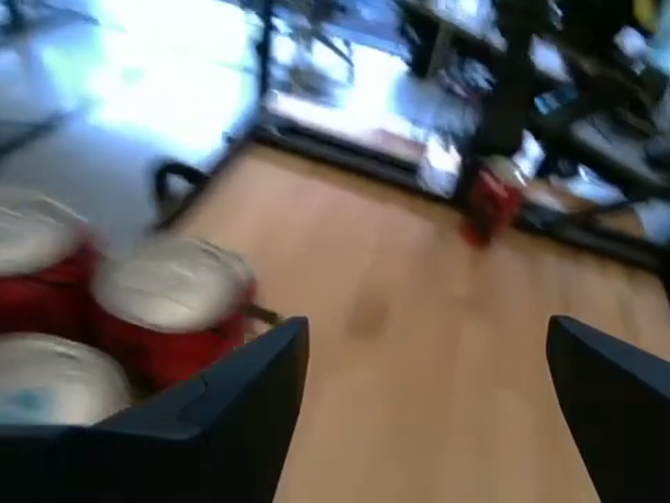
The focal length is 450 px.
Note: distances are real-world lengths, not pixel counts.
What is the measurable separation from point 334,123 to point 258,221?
0.962 feet

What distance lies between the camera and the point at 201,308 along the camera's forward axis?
0.197 meters

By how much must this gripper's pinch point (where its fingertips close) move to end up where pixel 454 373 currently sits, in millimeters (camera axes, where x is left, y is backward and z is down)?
(-116, -397, 120)

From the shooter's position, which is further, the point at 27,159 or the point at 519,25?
the point at 27,159

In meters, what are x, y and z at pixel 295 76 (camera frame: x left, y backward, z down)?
(0.243, -2.899, -1.106)

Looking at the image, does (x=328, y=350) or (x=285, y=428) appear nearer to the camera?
(x=285, y=428)

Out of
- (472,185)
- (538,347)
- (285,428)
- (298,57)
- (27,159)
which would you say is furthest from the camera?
(298,57)

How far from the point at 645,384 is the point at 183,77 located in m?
2.867

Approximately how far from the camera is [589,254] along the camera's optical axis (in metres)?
0.700

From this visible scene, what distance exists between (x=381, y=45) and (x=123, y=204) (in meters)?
2.245

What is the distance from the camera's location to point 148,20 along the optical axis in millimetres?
3033

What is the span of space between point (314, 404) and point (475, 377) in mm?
188

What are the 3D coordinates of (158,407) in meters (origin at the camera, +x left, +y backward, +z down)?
(0.025, -0.066, 0.022)

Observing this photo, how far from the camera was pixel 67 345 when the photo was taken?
6.35 inches

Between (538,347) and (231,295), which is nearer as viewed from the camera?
(231,295)

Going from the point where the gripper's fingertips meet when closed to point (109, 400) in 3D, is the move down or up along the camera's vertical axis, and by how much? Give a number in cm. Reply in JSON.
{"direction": "down", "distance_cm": 2.8}

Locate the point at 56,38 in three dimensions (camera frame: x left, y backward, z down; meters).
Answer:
(1.515, -2.640, -1.167)

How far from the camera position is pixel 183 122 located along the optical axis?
7.592ft

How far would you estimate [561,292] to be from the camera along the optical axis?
627mm

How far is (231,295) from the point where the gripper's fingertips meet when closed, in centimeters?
11.9

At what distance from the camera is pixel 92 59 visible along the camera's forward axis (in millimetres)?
2567

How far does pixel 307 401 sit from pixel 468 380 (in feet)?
0.605

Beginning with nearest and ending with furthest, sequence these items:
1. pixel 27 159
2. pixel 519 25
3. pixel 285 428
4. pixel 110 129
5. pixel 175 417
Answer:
pixel 175 417 < pixel 285 428 < pixel 519 25 < pixel 27 159 < pixel 110 129

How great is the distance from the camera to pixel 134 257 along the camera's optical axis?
207mm

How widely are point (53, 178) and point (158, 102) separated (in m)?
0.727

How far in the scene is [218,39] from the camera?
3.031 meters

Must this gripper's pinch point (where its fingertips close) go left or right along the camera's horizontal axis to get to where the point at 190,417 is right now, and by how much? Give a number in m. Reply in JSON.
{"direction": "left", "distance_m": 0.041}
